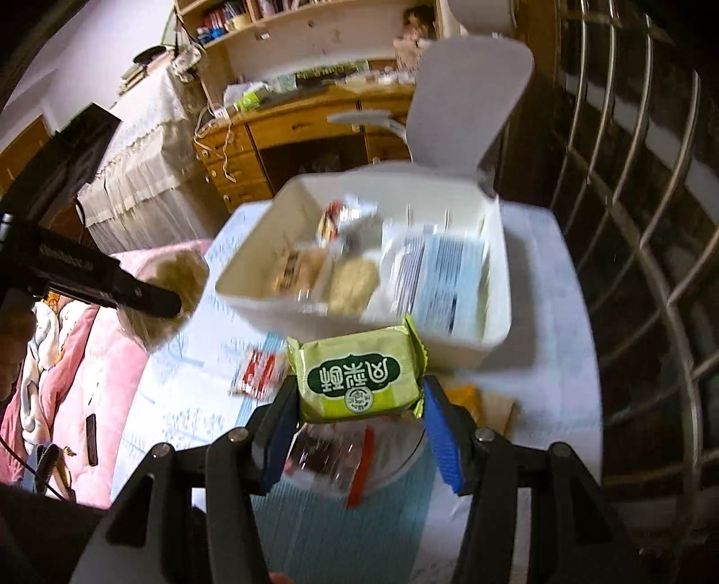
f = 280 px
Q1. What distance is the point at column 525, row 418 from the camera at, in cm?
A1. The point at column 525, row 418 sits about 24.2 centimeters away.

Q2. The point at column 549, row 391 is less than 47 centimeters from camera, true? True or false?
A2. True.

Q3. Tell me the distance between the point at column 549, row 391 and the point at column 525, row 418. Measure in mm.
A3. 46 millimeters

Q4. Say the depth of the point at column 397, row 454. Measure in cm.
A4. I'd estimate 24.9 centimeters.

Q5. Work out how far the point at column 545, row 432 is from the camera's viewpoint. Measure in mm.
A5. About 227 millimeters.

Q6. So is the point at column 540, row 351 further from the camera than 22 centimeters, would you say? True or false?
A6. True.

